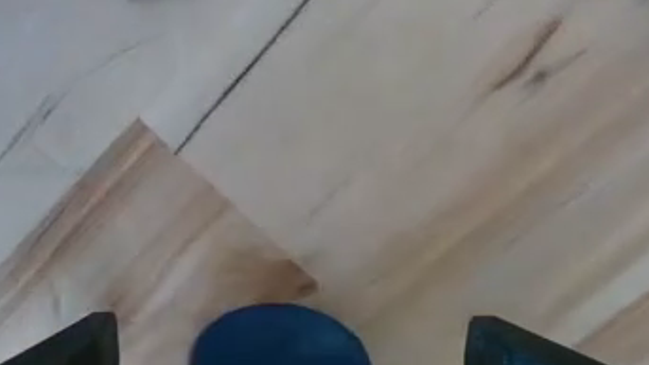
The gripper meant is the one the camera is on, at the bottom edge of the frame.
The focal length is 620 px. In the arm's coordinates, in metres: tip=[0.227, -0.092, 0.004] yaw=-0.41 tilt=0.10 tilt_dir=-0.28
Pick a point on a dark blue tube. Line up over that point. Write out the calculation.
Dark blue tube: pixel (279, 362)
Where the gripper would land: (291, 350)
Offset right in the image ≈ -0.005 m
Offset up in the image ≈ 0.009 m
Image right, in the arm's axes = (cos(yaw), sin(yaw)) = (cos(-0.41), sin(-0.41)) = (0.917, -0.399)
Image up, in the arm's axes = (-sin(yaw), cos(yaw)) = (0.399, 0.917)
Move = offset right * image right + offset up * image up = -0.005 * (0.917, -0.399) + 0.009 * (0.399, 0.917) = (-0.001, 0.010) m
Target = tip + move = (0.227, -0.092) + (-0.001, 0.010) = (0.226, -0.082) m
Length of the move = sqrt((-0.001)^2 + 0.010^2) = 0.010 m
Lined up before the move (within 0.02 m)? 0.010 < 0.02, so yes
